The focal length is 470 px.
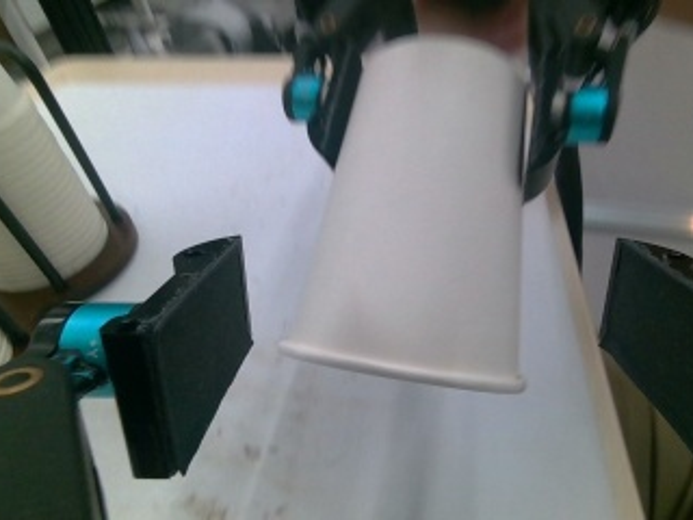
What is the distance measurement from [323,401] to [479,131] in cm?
16.3

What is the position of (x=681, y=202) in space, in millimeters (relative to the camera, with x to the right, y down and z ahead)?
(762, -131, 1008)

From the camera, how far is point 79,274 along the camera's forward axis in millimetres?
305

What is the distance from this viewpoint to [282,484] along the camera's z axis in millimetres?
214

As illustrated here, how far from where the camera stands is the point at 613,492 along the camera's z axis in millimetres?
194

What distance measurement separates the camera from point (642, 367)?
0.09m

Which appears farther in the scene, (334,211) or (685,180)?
(685,180)

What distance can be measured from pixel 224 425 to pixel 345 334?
5.96 inches

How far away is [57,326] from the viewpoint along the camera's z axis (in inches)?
3.25

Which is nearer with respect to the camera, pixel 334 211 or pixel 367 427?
pixel 334 211

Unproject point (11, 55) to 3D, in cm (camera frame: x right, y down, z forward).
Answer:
(-18.1, -11.1, 26.9)

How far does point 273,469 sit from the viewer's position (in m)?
0.22

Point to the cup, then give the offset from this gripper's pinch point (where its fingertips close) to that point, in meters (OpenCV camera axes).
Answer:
[423, 217], offset (0.001, -0.018, 0.006)

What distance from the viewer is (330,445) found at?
224mm

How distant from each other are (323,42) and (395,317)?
96mm

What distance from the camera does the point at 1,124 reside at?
0.812 ft

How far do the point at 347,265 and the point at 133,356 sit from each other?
6.1cm

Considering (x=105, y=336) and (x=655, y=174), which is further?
(x=655, y=174)
